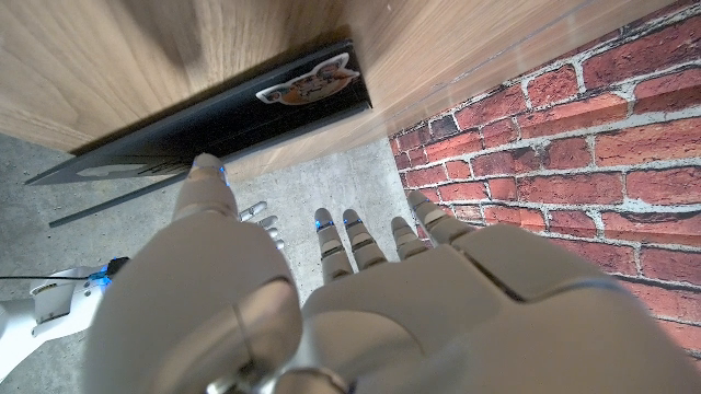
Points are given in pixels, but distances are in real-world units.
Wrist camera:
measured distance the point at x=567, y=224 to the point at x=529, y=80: 30.8 cm
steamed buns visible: No
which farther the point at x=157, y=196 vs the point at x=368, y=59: The point at x=157, y=196
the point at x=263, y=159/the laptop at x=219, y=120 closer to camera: The laptop at x=219, y=120
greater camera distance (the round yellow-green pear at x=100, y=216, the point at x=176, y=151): No round yellow-green pear in this image
